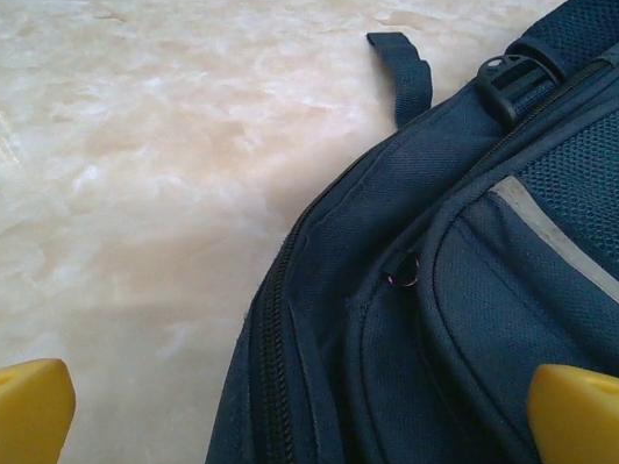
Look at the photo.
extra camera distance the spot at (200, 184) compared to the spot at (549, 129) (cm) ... 5.7
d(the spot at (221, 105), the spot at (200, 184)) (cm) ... 6.5
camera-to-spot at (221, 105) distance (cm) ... 26.3
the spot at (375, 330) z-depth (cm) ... 12.3
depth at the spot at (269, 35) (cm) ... 31.7
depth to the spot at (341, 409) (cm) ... 11.3
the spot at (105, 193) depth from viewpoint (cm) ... 21.7
